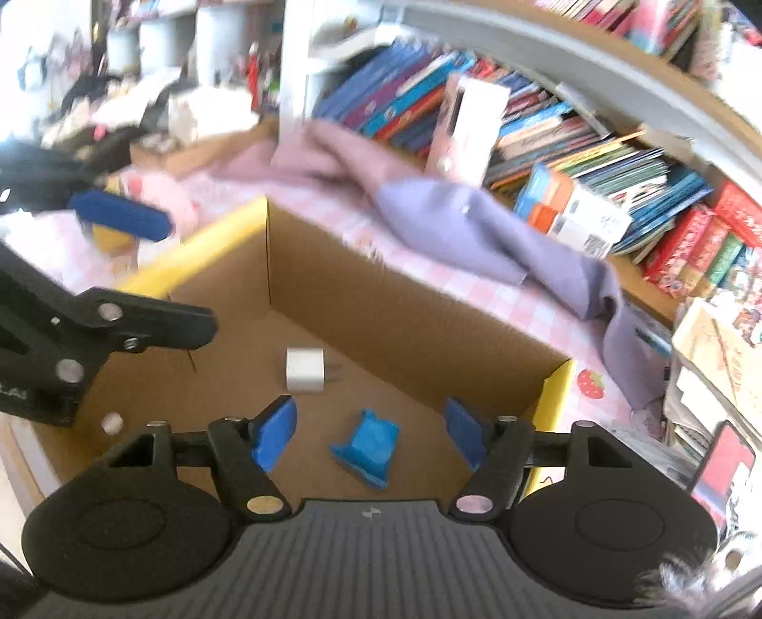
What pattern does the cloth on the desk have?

Pink and white checks

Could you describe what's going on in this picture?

A black gripper with blue pads hovers over an open brown carton that holds a few small items, including a crumpled blue thing and a white block. The carton sits on a cloth-covered desk, with a purple fabric draped behind it. Shelves crowded with books and boxes line the back, and the rest of the room looks cluttered.

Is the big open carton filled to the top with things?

No, it's mostly empty.

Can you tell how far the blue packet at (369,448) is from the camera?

22.9 centimetres

